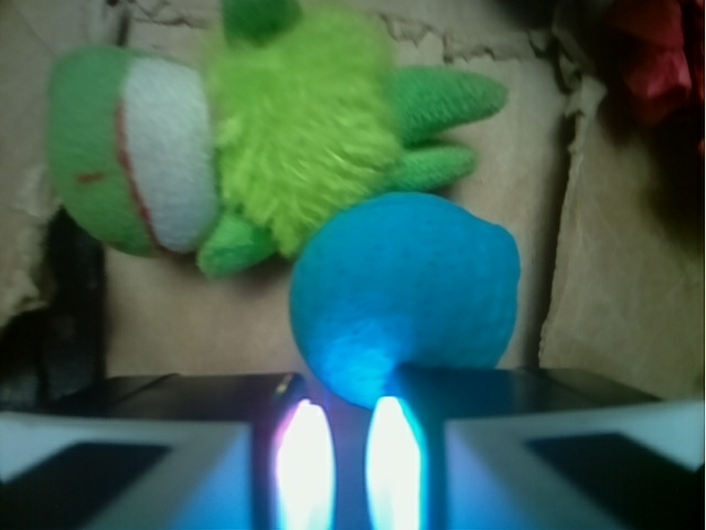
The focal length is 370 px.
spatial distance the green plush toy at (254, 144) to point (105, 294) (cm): 5.5
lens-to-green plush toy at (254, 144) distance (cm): 5.7
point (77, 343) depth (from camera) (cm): 7.7
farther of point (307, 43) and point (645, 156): point (645, 156)
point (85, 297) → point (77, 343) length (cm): 1.0
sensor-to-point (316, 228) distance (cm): 6.2
